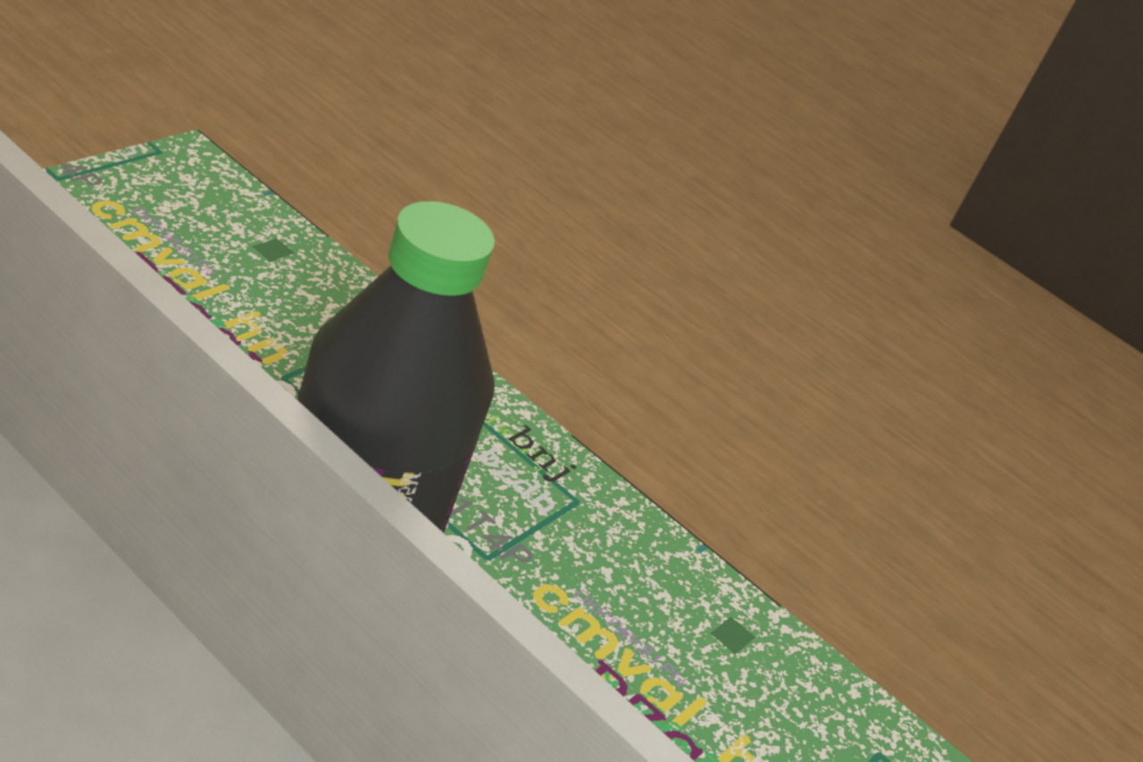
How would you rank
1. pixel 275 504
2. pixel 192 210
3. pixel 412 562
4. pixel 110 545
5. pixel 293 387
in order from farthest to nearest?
1. pixel 192 210
2. pixel 293 387
3. pixel 110 545
4. pixel 275 504
5. pixel 412 562

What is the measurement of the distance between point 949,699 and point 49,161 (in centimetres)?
147.5

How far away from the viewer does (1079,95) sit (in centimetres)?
265.6

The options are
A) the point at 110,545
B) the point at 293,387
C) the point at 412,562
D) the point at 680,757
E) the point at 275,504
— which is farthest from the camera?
the point at 293,387

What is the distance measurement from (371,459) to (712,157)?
7.938 ft

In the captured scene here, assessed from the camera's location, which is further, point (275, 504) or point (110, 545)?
point (110, 545)

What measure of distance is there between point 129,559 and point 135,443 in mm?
53

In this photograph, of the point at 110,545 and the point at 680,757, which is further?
the point at 110,545

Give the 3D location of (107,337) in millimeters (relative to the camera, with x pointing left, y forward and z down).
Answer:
(157, 496, -15)

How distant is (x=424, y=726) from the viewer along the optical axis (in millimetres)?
453

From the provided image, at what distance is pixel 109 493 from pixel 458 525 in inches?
5.75

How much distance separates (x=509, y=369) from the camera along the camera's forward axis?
2120mm

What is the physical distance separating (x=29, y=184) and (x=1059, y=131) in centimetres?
248.2

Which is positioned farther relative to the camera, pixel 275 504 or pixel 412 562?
pixel 275 504

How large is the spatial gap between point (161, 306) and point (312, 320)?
212 mm

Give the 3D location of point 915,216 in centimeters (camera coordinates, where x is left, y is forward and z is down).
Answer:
(-67.7, 289.0, -32.4)

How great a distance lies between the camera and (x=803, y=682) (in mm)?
604

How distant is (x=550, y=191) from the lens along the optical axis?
253.5 cm

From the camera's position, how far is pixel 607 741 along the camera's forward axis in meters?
0.401

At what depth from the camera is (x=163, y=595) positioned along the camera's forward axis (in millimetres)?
529

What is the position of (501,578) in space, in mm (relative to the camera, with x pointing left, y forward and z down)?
(28, 596, 80)

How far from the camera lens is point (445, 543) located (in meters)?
0.431

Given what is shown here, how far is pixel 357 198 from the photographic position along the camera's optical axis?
233.5 cm
